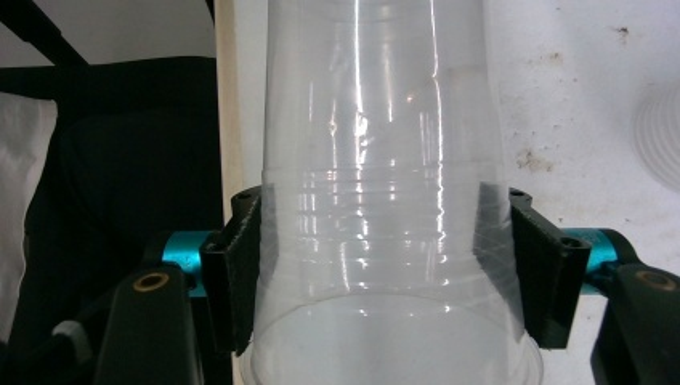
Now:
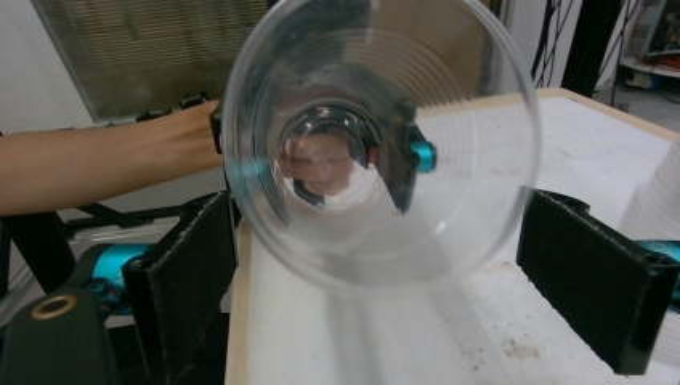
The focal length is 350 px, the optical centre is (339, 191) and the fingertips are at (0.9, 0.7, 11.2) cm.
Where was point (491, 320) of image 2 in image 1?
[515, 126]
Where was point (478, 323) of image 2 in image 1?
[498, 128]
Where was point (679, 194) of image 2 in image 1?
out of view
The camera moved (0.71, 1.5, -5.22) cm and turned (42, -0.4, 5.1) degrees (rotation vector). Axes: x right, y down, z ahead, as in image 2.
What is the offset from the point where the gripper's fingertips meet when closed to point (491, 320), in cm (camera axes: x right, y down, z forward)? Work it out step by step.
Match in image 1: (515, 126)
Lens distortion: small
Without the rotation = (515, 126) rotated by (-42, 0.4, -5.1) degrees = (547, 385)
Parallax in y = 385 - 320 = 65 px
Pixels from centre = 385 - 191 = 194 px
Depth = (focal length * move down - pixels from centre * move ahead) / parallax = (350 * 1.5 - 194 * (-5.22)) / 65 = (525 - (-1012.68)) / 65 = 1537.68 / 65 = 23.7 cm
Right of the camera = (x - centre x) * depth / focal length = (491 - 339) * 23.7 / 350 = 10.3 cm
Down from the camera = (y - centre y) * depth / focal length = (320 - 191) * 23.7 / 350 = 8.7 cm
From the fingertips = (right, down, depth) - fingertips = (10.3, 8.7, 23.7) - (0.9, 0.7, 11.2) = (9.4, 8.0, 12.5) cm
Is that point where the fingertips would close? no
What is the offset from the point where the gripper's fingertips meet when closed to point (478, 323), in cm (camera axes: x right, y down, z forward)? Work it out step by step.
Match in image 1: (498, 128)
Lens distortion: small
Without the rotation = (498, 128) rotated by (-42, 0.4, -5.1) degrees = (529, 390)
Parallax in y = 390 - 323 = 67 px
Pixels from centre = 390 - 191 = 199 px
Depth = (focal length * move down - pixels from centre * move ahead) / parallax = (350 * 1.5 - 199 * (-5.22)) / 67 = (525 - (-1038.78)) / 67 = 1563.78 / 67 = 23.3 cm
Right of the camera = (x - centre x) * depth / focal length = (478 - 339) * 23.3 / 350 = 9.3 cm
Down from the camera = (y - centre y) * depth / focal length = (323 - 191) * 23.3 / 350 = 8.8 cm
From the fingertips = (right, down, depth) - fingertips = (9.3, 8.8, 23.3) - (0.9, 0.7, 11.2) = (8.4, 8.1, 12.1) cm
Is that point where the fingertips would close? no
